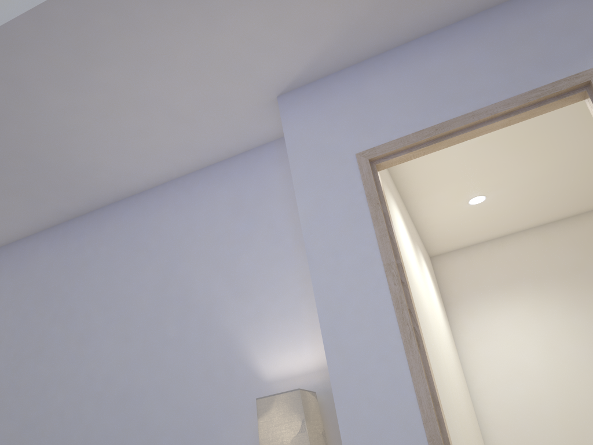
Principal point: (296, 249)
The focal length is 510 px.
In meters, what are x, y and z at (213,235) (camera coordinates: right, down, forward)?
(-0.43, -0.08, 2.66)

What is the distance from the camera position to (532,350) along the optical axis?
4.18 meters

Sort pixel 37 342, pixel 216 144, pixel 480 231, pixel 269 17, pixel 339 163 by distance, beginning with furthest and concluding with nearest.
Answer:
pixel 480 231 > pixel 37 342 > pixel 216 144 > pixel 339 163 > pixel 269 17

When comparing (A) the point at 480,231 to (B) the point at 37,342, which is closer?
(B) the point at 37,342

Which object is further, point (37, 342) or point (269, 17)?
point (37, 342)

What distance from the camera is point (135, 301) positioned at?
2713mm

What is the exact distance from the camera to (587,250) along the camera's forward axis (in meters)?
4.26

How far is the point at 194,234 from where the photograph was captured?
2.71m

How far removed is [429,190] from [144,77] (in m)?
2.09

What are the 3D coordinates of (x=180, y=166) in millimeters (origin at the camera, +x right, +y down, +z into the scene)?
(-627, -453, 2784)

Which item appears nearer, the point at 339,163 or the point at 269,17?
the point at 269,17

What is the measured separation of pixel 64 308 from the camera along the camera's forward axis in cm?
289

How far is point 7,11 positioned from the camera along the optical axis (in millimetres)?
1836

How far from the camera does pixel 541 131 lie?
307 cm

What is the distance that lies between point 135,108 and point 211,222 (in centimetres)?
68

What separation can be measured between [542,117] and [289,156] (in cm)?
162

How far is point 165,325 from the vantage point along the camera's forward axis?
259cm

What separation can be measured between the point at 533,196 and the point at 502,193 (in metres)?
0.31

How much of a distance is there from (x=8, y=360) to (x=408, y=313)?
234cm

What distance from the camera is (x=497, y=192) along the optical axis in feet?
12.2

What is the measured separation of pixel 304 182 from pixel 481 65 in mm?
850

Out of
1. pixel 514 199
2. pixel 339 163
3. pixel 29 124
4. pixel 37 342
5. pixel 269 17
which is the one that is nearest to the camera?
pixel 269 17

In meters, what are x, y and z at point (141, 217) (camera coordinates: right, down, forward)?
(-0.87, -0.18, 2.89)
